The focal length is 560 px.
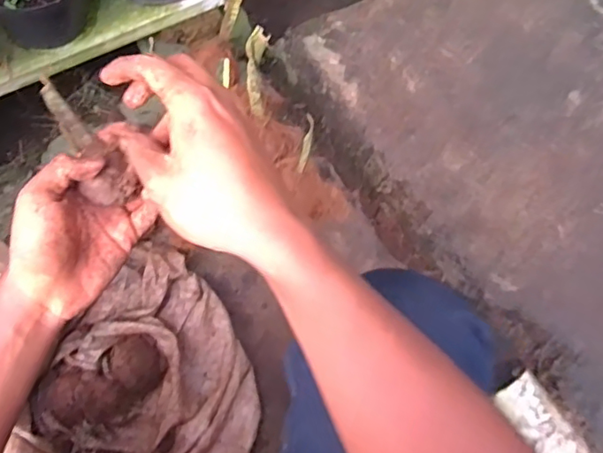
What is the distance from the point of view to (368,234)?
1.006 meters

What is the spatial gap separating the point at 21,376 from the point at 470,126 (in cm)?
94.1

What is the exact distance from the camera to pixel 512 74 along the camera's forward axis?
1.169m

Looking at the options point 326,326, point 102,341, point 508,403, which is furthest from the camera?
point 508,403

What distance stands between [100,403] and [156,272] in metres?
0.192

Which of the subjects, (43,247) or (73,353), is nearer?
(43,247)

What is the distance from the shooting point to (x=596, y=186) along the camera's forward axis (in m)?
1.122

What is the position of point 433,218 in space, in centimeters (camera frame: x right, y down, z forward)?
(22.8, -2.2, 107.9)

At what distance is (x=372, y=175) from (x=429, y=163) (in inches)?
4.10

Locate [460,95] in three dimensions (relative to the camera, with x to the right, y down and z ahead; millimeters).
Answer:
(301, -261, 1139)

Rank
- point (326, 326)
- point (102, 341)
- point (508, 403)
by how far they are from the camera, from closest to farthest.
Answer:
point (326, 326)
point (102, 341)
point (508, 403)

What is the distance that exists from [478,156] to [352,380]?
2.742 ft

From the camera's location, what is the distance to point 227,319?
2.831 ft

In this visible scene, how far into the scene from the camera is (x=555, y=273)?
106.0 cm

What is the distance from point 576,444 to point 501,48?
2.335ft

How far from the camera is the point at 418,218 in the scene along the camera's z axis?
1.089m

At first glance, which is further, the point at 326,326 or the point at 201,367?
the point at 201,367

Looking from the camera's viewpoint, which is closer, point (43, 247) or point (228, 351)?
point (43, 247)

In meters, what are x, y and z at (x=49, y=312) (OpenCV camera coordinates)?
(-0.181, 0.061, 0.395)

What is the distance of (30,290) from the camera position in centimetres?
38.3

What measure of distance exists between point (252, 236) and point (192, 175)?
0.048 m

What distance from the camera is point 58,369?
32.13 inches

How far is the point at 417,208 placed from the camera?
108.5 centimetres
